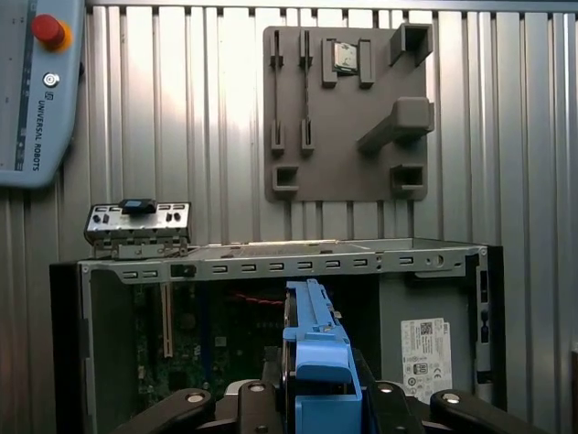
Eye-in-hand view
From this vantage point, how far off is pixel <516, 18>?
=> Approximately 18.9 inches.
If you measured from the camera, would pixel <381, 109> or pixel <329, 327> be closer?
=> Pixel <329, 327> is the nearer one.
Work out how far pixel <263, 79> is from the camera's viewpoint.
=> It's about 17.8 inches away.
Guess how far pixel <197, 291> is from the lens.
=> Depth: 17.0 inches.
Please tell me the depth of pixel <177, 141> as seen from the camera.
=> Approximately 17.8 inches.
If you stretched a string from pixel <329, 327> straight to pixel <197, 291>, how long would it be?
=> Just about 12.5 inches.
What distance is pixel <90, 145> from the camera at?
=> The depth is 17.5 inches.
Tell me the distance between pixel <516, 18> and pixel <381, 109>.
=> 8.9 inches
